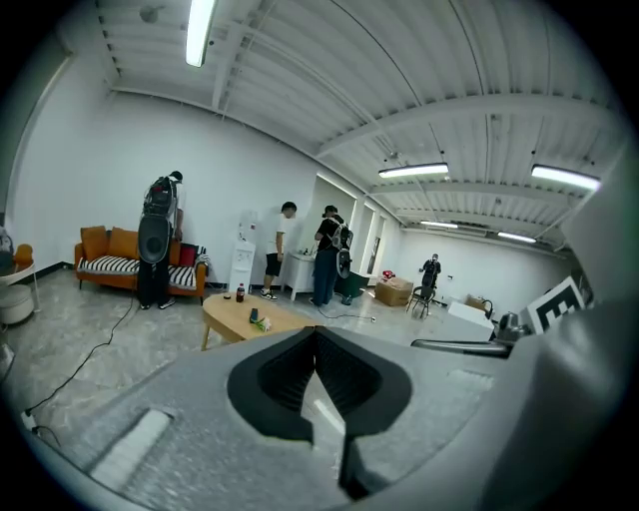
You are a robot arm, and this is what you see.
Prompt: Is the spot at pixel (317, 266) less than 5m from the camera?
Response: yes

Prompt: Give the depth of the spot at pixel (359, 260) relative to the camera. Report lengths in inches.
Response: Somewhere near 188in.

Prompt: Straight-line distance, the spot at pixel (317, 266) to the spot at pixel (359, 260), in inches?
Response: Roughly 106in.

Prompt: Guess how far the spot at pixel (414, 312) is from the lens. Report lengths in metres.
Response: The depth is 3.28m.

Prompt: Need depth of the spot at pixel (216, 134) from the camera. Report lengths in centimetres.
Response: Close to 171cm.

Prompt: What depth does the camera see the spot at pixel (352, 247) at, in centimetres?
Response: Roughly 421cm.

